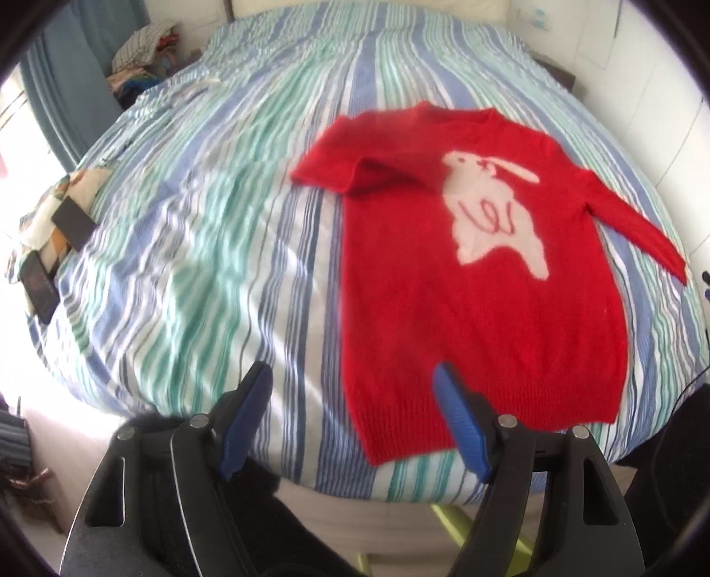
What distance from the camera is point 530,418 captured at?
18.2 centimetres

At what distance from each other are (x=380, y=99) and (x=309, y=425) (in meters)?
0.525

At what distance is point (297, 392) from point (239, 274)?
0.135 metres

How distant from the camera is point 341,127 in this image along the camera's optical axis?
320 mm

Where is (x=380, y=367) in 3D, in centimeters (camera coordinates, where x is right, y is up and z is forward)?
(2.3, -5.8, 20.8)

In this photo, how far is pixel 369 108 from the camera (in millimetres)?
401

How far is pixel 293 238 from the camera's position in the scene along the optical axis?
27.9cm

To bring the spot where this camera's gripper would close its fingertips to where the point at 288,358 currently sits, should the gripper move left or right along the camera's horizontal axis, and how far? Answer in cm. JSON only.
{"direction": "left", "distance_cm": 5.2}

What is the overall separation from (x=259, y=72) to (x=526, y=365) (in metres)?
0.929

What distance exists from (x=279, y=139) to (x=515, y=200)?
0.354 metres

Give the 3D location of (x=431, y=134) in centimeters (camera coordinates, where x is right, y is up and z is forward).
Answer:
(12.2, 24.4, 35.5)

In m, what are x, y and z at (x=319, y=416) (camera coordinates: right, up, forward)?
(-0.025, -0.095, 0.195)

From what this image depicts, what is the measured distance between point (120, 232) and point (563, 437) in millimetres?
530

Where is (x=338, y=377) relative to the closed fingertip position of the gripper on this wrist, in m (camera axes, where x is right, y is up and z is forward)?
(-0.010, -0.032, 0.080)

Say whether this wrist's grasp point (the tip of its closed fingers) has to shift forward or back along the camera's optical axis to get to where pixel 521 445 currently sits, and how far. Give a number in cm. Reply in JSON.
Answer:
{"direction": "back", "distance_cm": 7.2}

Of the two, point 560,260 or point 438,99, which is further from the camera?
point 438,99

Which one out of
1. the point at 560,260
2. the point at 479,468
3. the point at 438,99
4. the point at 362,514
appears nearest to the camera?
the point at 479,468

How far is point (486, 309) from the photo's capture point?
0.228 metres

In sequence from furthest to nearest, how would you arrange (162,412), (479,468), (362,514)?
(362,514)
(162,412)
(479,468)

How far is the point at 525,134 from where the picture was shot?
34.4 centimetres

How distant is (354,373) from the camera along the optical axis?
0.678 ft

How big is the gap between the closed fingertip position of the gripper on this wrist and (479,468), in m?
0.081

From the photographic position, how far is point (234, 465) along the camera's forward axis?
6.4 centimetres

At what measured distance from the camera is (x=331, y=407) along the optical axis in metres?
0.199

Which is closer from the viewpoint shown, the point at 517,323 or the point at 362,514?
the point at 517,323

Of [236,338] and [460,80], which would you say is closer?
[236,338]

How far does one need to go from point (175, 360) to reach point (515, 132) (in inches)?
22.58
